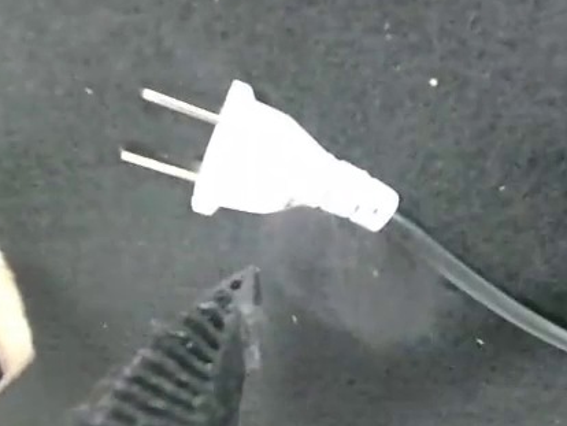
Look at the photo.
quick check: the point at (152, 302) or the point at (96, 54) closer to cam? point at (96, 54)
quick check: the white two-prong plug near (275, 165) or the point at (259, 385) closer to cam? white two-prong plug near (275, 165)
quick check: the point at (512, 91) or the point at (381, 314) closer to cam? point at (512, 91)
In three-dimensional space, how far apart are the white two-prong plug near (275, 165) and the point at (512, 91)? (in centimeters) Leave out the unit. 4.8
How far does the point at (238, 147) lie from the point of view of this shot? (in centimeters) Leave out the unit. 12.3
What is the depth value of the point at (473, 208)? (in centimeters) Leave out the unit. 12.7
